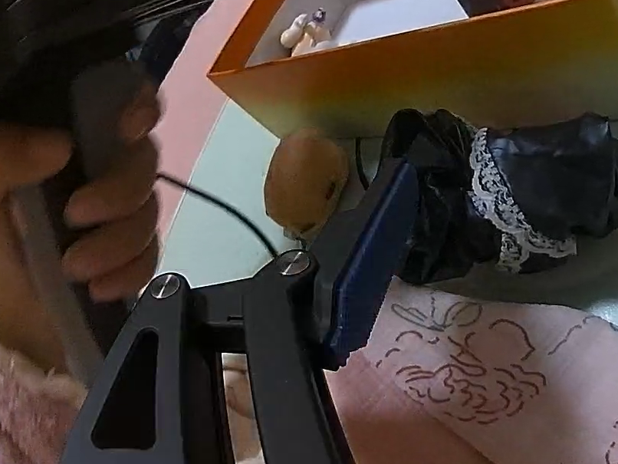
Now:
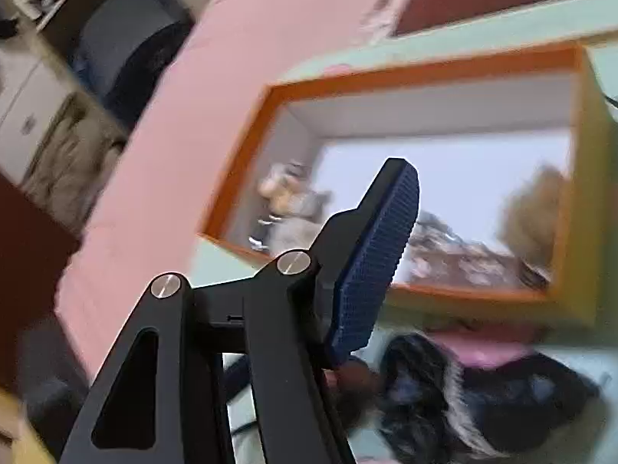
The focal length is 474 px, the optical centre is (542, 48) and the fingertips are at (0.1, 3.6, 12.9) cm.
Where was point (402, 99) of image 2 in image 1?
out of view
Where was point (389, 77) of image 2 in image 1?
out of view
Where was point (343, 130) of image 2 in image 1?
out of view
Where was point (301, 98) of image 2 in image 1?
out of view
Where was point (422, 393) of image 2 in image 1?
[438, 157]
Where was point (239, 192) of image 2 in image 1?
[261, 37]
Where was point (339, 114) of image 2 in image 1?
out of view
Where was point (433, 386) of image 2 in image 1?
[454, 152]
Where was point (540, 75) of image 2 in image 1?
out of view
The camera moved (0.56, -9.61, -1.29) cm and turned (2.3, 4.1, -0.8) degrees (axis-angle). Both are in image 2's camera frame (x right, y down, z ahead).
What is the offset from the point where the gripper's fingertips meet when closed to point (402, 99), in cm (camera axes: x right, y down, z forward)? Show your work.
In image 1: out of view, so can't triangulate
Estimated depth ≈ 29.3 cm
Right of the camera ≈ -8.9 cm
Down from the camera ≈ 3.3 cm
Offset = (right, down, depth) - fingertips = (-8.9, 3.3, 29.3) - (0.1, 3.6, 12.9) = (-9.0, -0.3, 16.4) cm
Between the fingers? no
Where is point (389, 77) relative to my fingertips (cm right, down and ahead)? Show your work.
In image 1: out of view, so can't triangulate
Estimated depth ≈ 28.1 cm
Right of the camera ≈ -9.4 cm
Down from the camera ≈ 1.8 cm
Offset = (right, down, depth) - fingertips = (-9.4, 1.8, 28.1) - (0.1, 3.6, 12.9) = (-9.5, -1.8, 15.2) cm
Between the fingers? no
